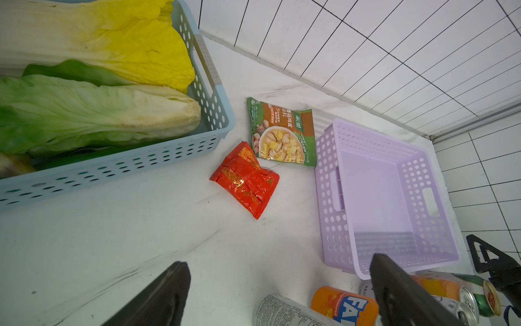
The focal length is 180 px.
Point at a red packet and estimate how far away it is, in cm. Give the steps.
Location: (248, 181)
Endpoints: (225, 158), (270, 197)
Size in pixels = √((270 − 225)² + (197 − 158)²) = 60 px
Real size ≈ 9.7 cm
Distance = focal length × real size / size in pixels = 180 × 9.7 / 60 = 29.1 cm
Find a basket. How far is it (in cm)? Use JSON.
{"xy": [382, 212], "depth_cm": 45.3}
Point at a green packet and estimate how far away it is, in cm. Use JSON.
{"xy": [283, 130], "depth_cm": 37.0}
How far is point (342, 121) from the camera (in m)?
0.354
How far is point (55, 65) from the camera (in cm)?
18.7
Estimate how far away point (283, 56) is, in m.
0.439
